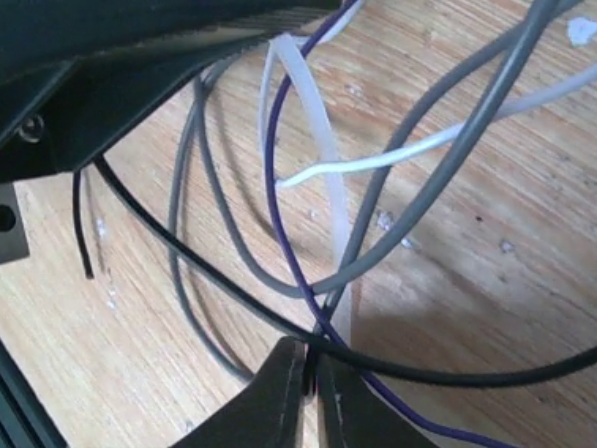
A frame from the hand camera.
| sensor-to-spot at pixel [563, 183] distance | 4 inches |
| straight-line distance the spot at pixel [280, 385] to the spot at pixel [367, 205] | 2 inches |
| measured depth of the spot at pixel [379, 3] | 5 inches |
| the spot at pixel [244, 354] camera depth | 7 inches |
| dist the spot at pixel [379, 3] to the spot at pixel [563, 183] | 2 inches |
